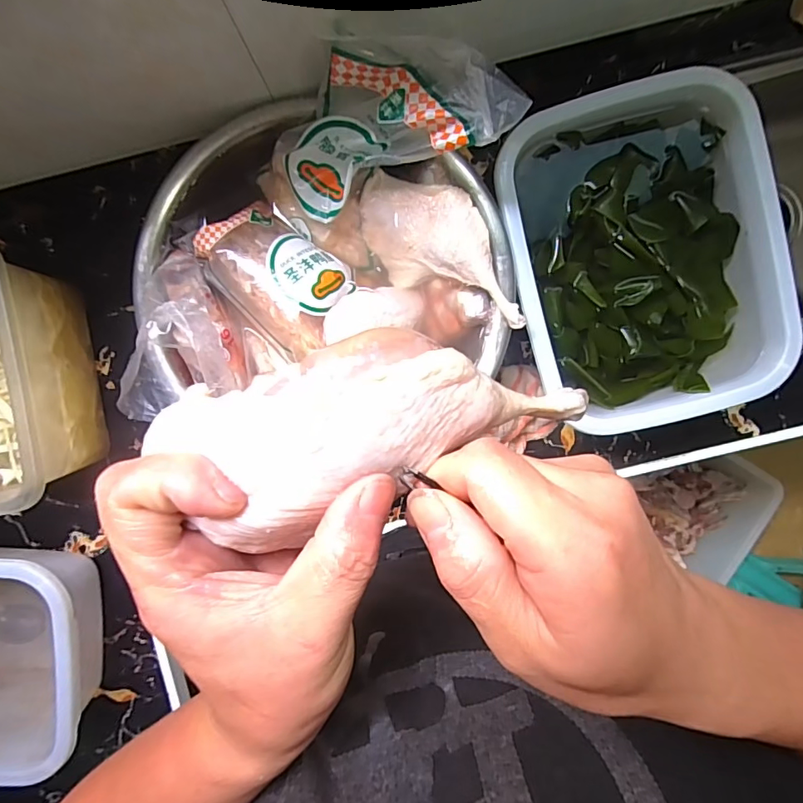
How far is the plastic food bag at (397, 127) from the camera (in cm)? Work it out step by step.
Opposite edges: (291, 195), (515, 84)
Physical size ≈ 20.2 cm
Size in pixels = √((515 − 291)² + (195 − 84)²) = 250 px
Focal length ≈ 490 px
Distance from the camera = focal length × physical size ÷ size in pixels = 490 × 20.2 ÷ 250 = 39.6 cm
